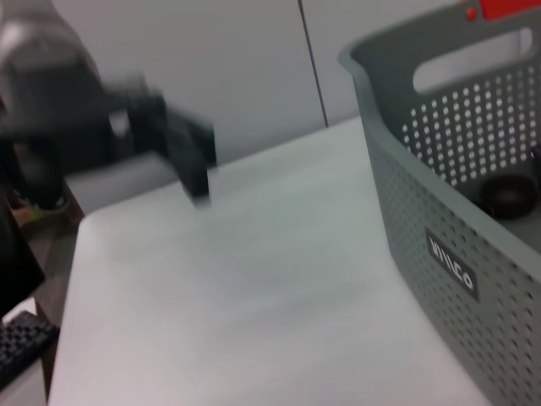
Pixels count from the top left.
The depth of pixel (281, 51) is 710 mm.
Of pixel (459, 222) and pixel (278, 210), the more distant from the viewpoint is pixel (278, 210).
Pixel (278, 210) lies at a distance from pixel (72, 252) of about 1786 mm.
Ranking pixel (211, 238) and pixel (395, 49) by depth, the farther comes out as pixel (211, 238).
